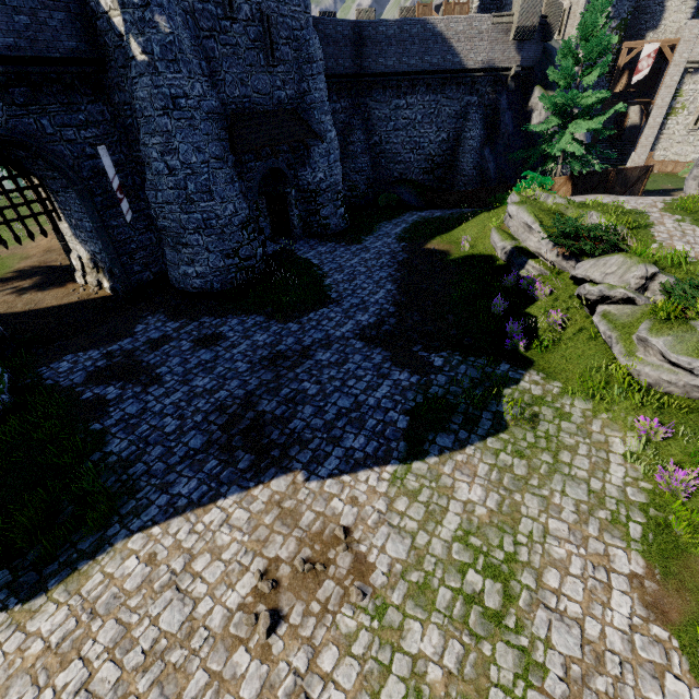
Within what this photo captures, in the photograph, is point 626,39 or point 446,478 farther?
point 626,39

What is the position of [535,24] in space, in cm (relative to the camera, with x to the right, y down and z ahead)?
(1126, -1965, 2114)

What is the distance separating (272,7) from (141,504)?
19.9 metres

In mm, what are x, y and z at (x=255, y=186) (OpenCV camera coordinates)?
(-4616, -7979, 17078)

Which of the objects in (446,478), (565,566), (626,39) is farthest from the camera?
(626,39)

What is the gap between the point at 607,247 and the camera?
38.6 feet

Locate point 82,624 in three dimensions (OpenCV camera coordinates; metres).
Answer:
(-4.37, 4.49, 5.72)

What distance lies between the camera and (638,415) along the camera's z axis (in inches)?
328

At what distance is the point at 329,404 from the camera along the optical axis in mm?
9516

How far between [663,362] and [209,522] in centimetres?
1118

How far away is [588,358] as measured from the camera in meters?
10.0

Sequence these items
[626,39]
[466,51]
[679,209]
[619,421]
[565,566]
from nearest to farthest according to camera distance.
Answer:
[565,566] → [619,421] → [679,209] → [466,51] → [626,39]

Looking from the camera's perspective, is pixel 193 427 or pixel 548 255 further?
pixel 548 255

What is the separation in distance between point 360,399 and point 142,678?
6.58 metres

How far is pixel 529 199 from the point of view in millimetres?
16938

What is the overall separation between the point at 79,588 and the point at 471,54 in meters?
31.0

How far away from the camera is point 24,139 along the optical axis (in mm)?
11859

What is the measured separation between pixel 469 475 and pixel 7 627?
28.6 feet

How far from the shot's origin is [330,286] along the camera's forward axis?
1586 cm

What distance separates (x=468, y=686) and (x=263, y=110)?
20199 mm

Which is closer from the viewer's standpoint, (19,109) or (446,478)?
(446,478)

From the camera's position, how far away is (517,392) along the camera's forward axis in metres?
9.56

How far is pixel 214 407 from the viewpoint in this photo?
9.84m
